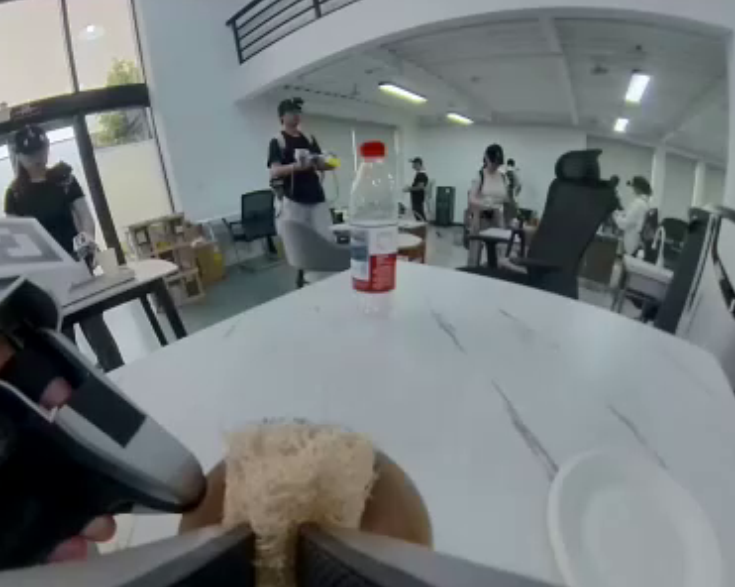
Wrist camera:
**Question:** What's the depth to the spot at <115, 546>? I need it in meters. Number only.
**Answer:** 0.10

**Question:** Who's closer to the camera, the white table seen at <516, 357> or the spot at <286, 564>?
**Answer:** spot at <286, 564>

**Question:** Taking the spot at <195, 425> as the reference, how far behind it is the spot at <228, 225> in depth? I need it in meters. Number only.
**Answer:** 3.53

